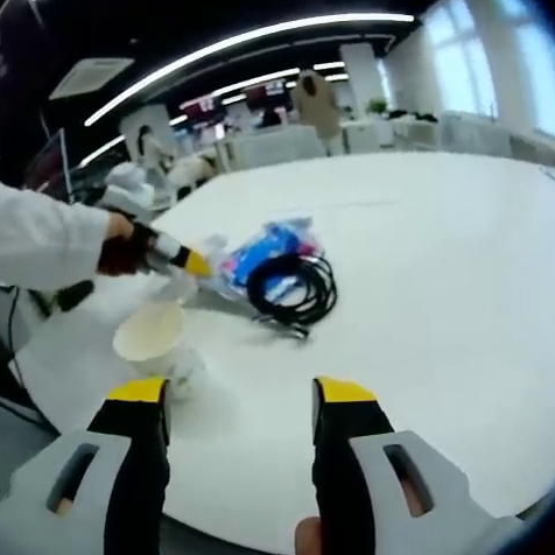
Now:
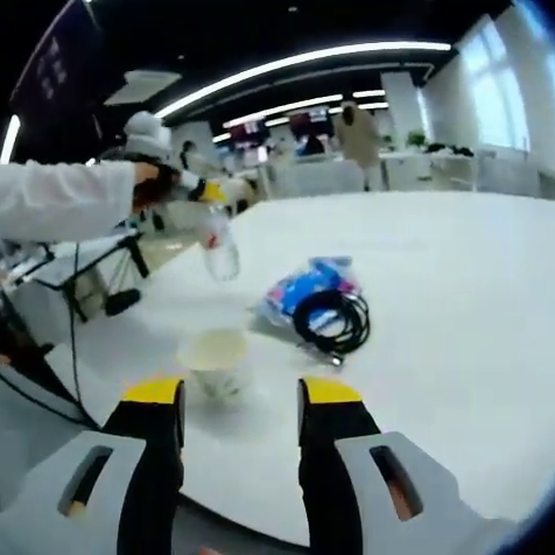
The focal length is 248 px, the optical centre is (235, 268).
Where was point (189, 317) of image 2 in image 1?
[140, 301]
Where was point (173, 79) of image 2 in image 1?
[125, 65]
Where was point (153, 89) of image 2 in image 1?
[105, 76]
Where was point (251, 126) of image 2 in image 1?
[207, 104]
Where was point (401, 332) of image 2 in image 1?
[374, 295]
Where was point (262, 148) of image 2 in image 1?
[219, 126]
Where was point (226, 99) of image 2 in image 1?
[181, 80]
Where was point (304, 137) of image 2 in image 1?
[261, 110]
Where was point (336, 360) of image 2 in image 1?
[300, 333]
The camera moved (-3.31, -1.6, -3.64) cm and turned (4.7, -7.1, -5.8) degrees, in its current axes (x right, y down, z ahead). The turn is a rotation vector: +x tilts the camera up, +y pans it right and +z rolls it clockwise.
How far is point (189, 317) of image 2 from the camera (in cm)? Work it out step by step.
Match in image 1: (140, 301)
Lens distortion: too large to triangulate
Estimated depth ≈ 44.9 cm
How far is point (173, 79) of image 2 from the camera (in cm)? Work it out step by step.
Match in image 1: (125, 65)
Lens distortion: too large to triangulate
Estimated depth ≈ 266.1 cm
